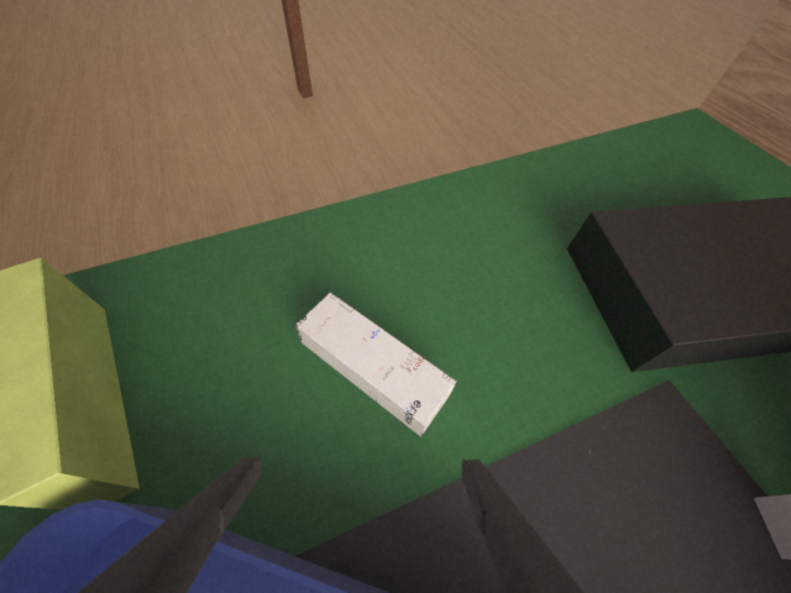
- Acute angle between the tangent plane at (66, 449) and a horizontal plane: 90 deg
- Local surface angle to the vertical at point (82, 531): 0 deg
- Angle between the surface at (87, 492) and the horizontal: 90 deg
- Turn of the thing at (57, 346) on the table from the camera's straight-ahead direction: 34 deg
